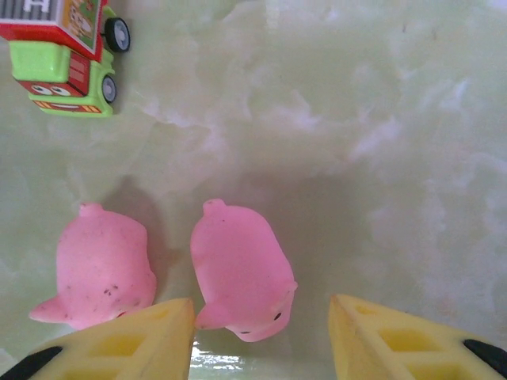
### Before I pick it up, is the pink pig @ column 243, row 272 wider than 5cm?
no

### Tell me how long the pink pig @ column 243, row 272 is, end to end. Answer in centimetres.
4.6cm

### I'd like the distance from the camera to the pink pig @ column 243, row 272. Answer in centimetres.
9.5cm

